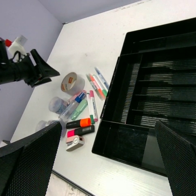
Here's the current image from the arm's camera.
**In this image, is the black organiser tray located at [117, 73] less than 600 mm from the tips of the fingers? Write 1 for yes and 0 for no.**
1

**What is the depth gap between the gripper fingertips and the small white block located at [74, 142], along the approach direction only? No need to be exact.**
136 mm

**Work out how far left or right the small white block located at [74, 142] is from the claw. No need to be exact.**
Left: 107 mm

